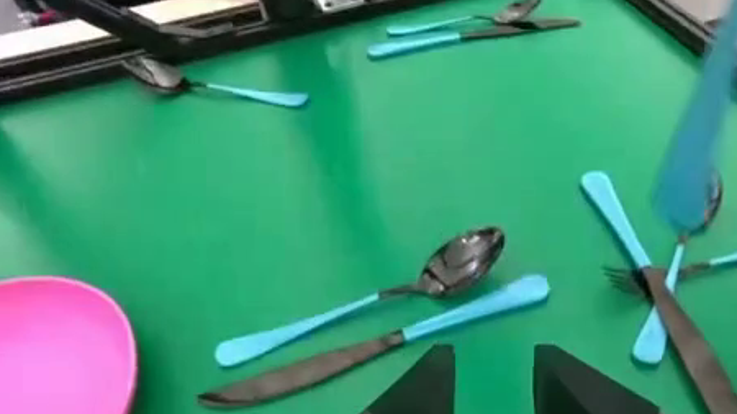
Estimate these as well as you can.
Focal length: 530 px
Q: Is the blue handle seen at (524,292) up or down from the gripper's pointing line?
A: down
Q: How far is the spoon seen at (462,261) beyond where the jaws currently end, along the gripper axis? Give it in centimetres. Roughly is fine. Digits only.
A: 23
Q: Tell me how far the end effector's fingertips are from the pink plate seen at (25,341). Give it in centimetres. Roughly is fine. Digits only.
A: 37
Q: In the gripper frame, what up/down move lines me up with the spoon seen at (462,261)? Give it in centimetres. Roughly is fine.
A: 6 down
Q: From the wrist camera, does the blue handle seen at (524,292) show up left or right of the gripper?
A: right
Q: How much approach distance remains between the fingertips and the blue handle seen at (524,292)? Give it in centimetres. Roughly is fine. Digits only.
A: 23
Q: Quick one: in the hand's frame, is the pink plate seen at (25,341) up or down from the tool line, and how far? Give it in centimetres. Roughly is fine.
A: 11 down
